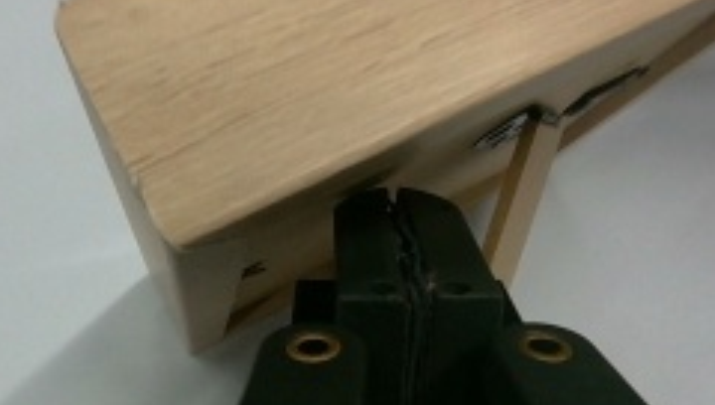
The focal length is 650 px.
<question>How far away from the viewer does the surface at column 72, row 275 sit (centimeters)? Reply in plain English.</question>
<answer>Estimated at 18.0 centimetres.</answer>
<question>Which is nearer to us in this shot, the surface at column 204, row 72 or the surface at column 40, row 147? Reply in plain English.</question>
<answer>The surface at column 204, row 72.</answer>
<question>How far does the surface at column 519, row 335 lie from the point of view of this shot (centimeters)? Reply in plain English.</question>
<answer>Estimated at 7.6 centimetres.</answer>
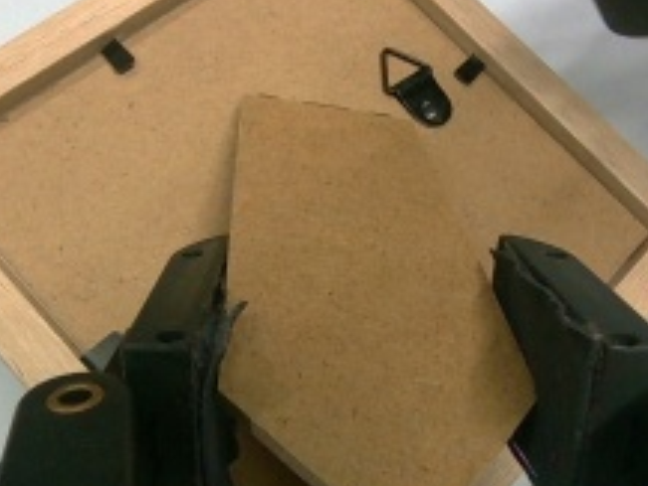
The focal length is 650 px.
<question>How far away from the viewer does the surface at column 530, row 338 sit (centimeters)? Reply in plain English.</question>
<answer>Estimated at 7.9 centimetres.</answer>
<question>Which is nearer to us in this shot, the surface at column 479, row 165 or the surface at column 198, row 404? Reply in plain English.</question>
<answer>The surface at column 198, row 404.</answer>
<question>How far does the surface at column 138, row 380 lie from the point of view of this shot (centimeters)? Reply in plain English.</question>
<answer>Estimated at 6.3 centimetres.</answer>
